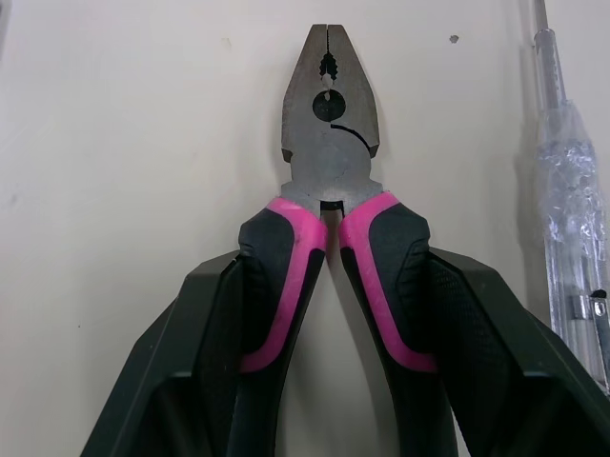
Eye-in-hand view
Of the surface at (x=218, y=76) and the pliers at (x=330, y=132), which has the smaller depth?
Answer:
Pretty sure it's the pliers at (x=330, y=132).
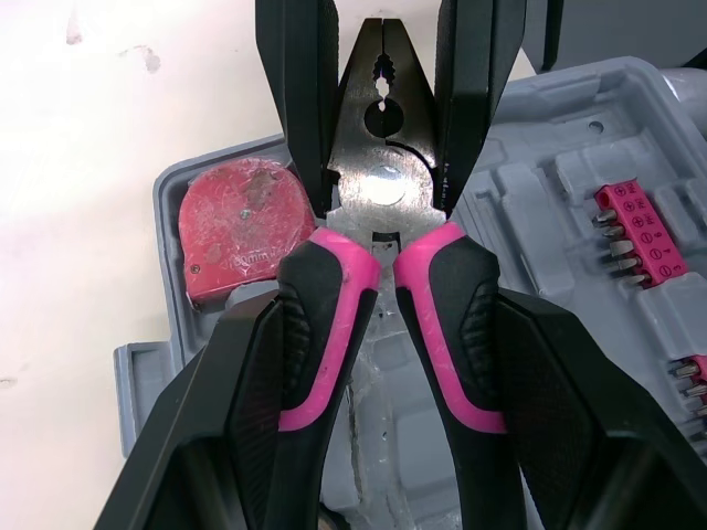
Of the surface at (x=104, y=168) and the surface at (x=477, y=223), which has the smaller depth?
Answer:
Pretty sure it's the surface at (x=477, y=223).
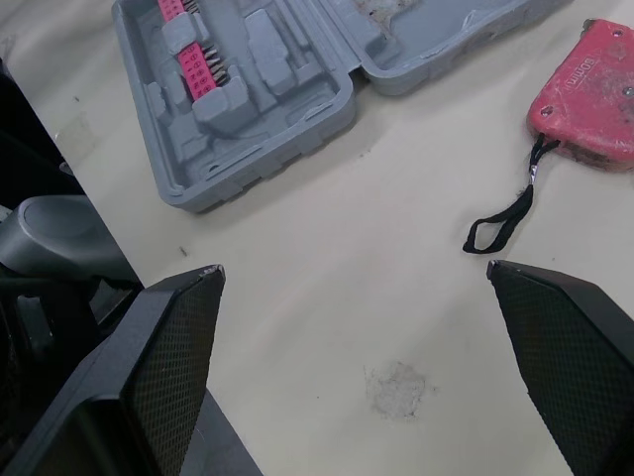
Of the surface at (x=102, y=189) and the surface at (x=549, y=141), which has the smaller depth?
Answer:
Pretty sure it's the surface at (x=549, y=141).
